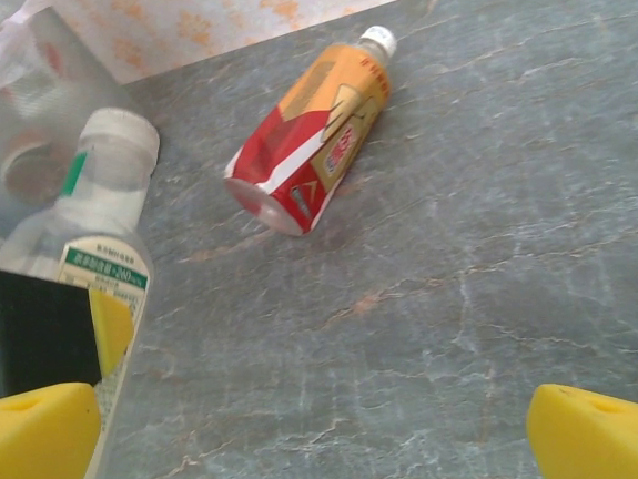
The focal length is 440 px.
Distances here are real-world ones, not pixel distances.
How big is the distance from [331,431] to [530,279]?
0.139 m

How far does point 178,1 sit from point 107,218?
0.447m

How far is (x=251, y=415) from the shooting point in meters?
0.270

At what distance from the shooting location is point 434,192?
299 millimetres

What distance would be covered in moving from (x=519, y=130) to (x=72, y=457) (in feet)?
0.998

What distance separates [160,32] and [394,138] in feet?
1.383

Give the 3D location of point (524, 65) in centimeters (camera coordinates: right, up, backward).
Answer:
(15.3, 13.0, -32.4)

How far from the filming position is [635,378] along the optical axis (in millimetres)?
195

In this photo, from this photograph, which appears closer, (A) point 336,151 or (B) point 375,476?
(B) point 375,476

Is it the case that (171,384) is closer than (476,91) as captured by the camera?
Yes

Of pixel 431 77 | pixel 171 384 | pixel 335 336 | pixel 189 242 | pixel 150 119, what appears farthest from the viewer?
pixel 150 119

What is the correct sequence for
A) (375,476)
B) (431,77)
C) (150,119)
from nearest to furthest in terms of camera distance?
(375,476) < (431,77) < (150,119)

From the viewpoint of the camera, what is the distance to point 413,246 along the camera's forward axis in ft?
0.928

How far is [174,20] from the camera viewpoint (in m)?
0.565

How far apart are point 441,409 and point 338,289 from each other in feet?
0.327

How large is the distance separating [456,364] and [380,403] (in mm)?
47

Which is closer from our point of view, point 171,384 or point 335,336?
point 335,336

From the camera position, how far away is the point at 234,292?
0.332m

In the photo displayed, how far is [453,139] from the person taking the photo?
31.7 centimetres

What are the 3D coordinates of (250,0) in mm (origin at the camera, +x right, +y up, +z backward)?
(-81, 283, -509)

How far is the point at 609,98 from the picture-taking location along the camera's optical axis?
0.909 ft

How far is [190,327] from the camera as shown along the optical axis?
0.333 m

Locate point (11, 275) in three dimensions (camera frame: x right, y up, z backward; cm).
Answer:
(-10.4, -1.2, -14.4)
